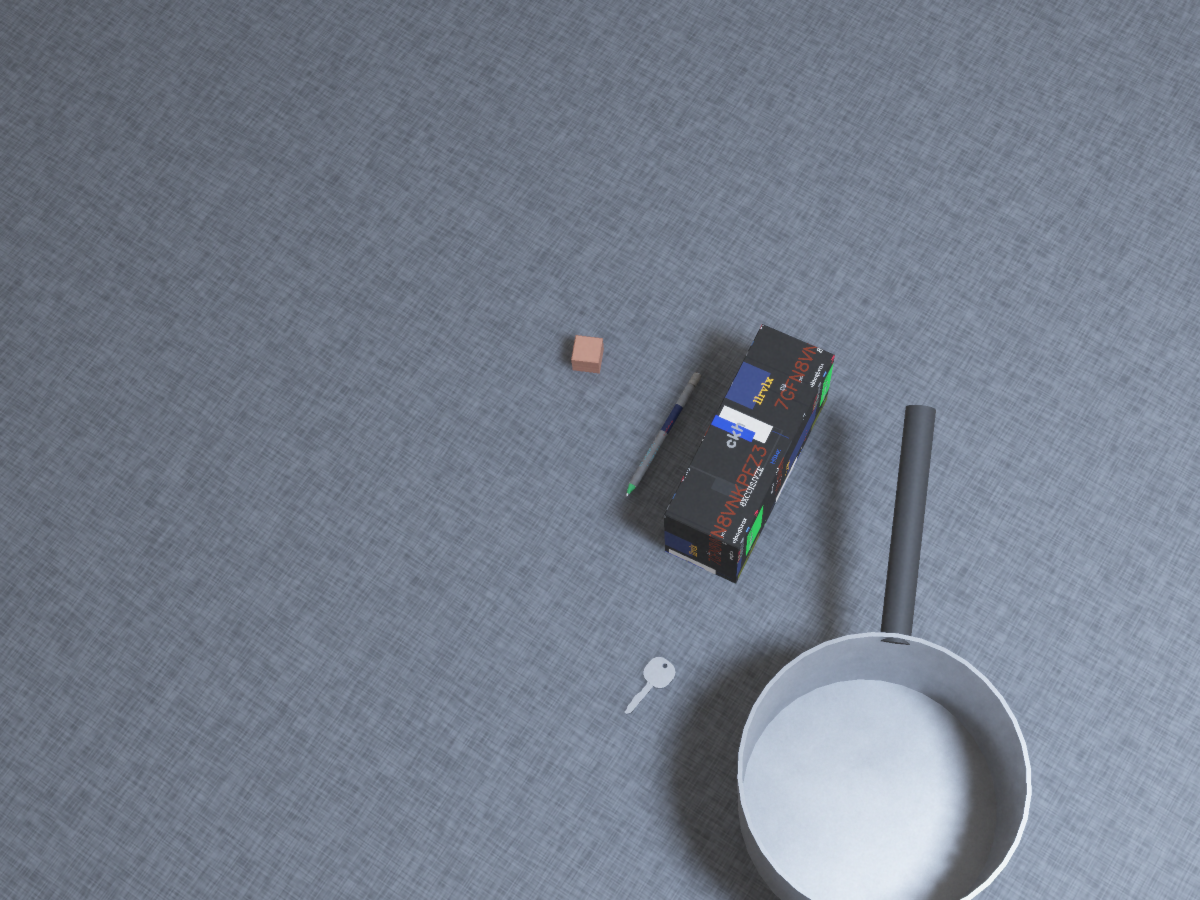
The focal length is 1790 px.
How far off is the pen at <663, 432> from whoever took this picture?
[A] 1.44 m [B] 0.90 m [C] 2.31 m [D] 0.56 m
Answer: [A]
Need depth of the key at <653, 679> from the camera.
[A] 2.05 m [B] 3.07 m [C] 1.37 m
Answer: [C]
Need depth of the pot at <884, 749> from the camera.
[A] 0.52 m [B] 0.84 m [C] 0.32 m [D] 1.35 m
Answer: [D]
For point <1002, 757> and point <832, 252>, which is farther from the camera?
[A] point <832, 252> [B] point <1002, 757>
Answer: [A]
